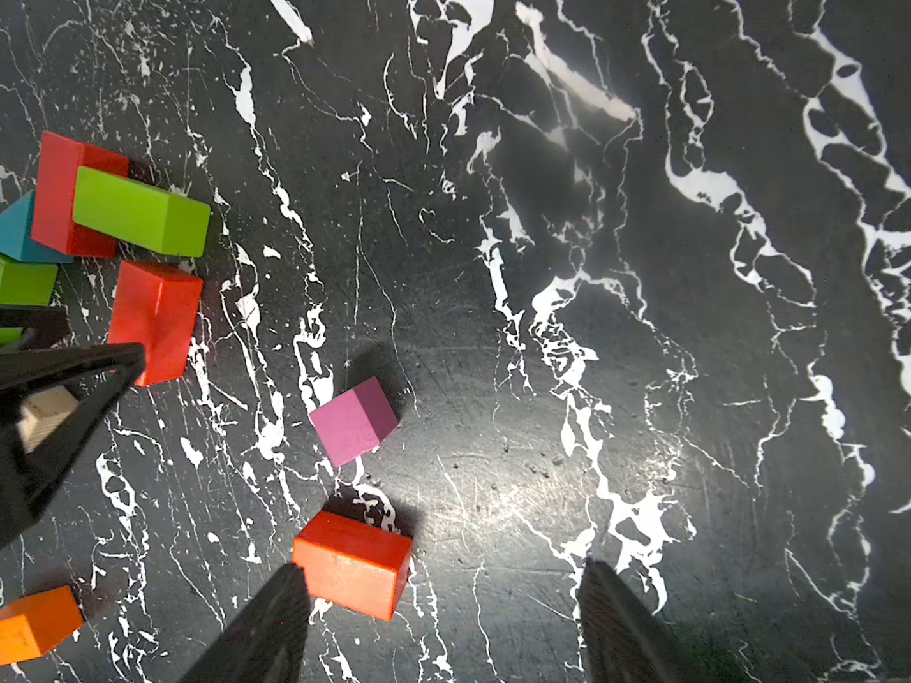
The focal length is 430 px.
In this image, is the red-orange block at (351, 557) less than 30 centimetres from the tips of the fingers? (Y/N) Y.
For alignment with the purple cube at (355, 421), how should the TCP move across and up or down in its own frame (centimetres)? left 5.2, then down 4.1
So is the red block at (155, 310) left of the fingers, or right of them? left
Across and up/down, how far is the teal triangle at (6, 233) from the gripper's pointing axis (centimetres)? left 26.2, then up 2.9
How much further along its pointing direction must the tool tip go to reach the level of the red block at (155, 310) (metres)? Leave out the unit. 0.151
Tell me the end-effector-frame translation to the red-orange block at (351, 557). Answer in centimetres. left 5.6, then down 10.6, then forward 9.1
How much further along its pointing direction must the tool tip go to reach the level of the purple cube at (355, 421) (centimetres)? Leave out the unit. 11.1
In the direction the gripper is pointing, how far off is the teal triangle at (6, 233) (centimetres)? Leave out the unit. 18.3
